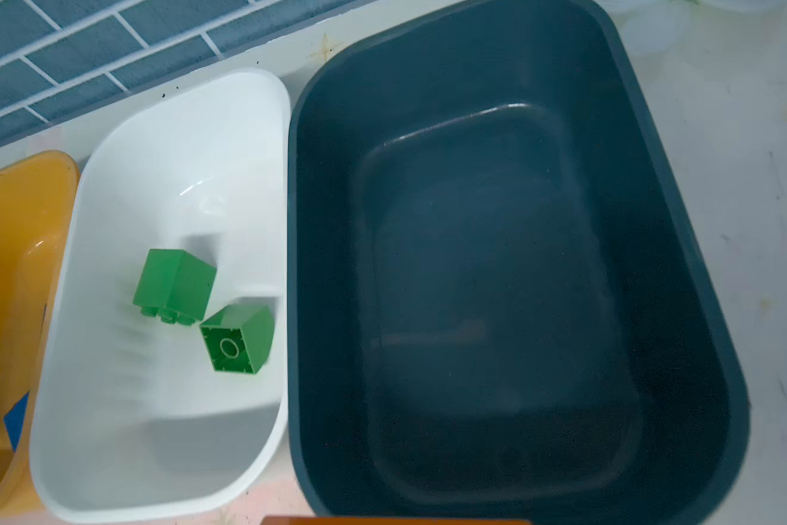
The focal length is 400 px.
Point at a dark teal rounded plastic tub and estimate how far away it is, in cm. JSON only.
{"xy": [490, 258], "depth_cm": 23.3}
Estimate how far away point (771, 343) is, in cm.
18.6
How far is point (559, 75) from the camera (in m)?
0.227
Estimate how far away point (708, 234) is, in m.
0.207
